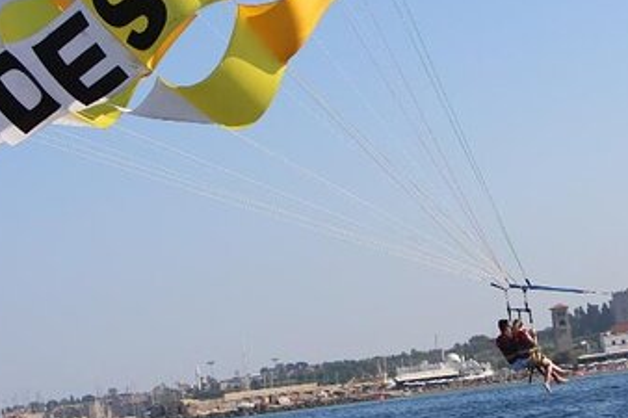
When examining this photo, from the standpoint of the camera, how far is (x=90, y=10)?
12807 mm

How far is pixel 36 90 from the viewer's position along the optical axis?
42.3 ft

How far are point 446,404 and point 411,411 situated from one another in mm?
9325

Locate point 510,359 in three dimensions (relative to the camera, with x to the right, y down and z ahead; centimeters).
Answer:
(238, 183, 1713)

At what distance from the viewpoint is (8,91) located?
42.6ft

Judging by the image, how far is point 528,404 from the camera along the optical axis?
53.6m

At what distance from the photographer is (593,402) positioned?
4441 centimetres

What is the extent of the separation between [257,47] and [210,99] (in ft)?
2.53

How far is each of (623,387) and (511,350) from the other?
45.2m

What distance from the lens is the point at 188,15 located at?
12.9 m

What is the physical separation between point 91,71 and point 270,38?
1961 mm

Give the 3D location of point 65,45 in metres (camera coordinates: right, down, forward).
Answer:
(-2.22, -1.47, 12.82)

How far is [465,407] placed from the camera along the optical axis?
5970cm

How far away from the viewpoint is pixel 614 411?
1388 inches

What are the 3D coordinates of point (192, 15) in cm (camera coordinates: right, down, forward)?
(-110, -176, 1293)

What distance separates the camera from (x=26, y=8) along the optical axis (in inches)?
544

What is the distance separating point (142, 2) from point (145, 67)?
595 mm

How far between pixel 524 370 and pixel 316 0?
18.8 ft
